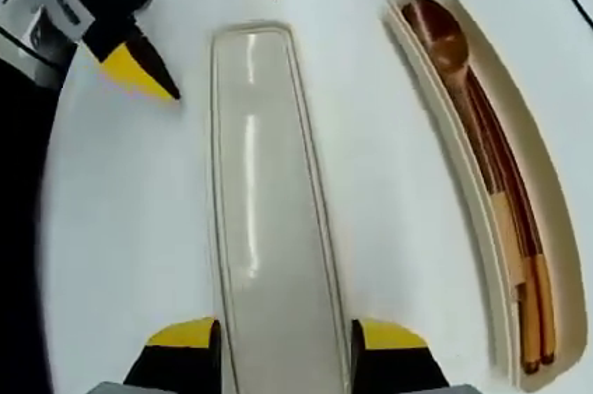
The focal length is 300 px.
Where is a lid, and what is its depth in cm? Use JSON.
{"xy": [267, 231], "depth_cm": 14.0}
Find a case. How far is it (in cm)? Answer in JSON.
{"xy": [459, 144], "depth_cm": 12.2}
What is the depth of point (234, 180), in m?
0.151
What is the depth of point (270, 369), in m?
0.118
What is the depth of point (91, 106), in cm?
19.9
